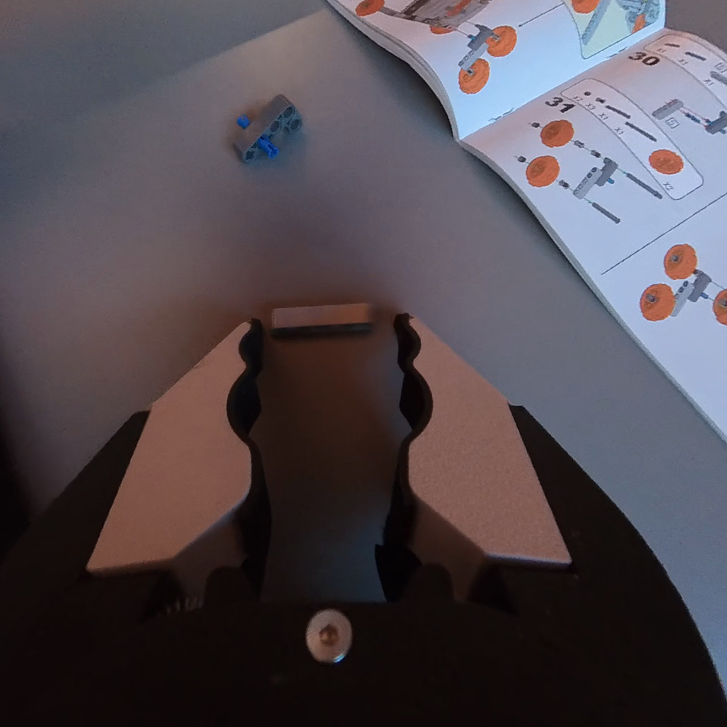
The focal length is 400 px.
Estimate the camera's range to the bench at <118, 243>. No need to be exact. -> 6 in, roughly.
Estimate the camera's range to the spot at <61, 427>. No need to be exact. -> 5 in, roughly.
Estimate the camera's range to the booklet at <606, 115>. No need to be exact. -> 7 in, roughly.
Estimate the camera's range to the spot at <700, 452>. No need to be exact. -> 6 in, roughly.
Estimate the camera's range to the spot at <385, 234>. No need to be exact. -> 7 in, roughly.
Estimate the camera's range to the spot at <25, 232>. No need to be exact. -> 6 in, roughly.
